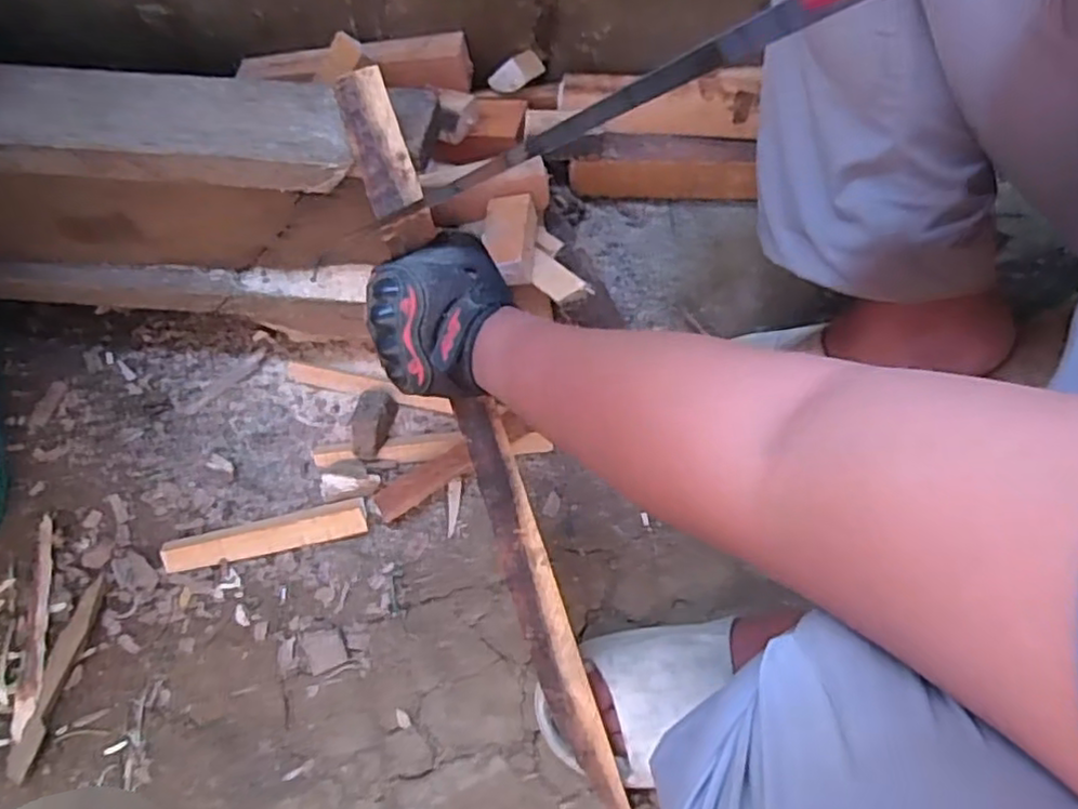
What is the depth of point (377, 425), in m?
0.668
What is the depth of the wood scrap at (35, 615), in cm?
61.9
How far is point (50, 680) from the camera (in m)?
0.596
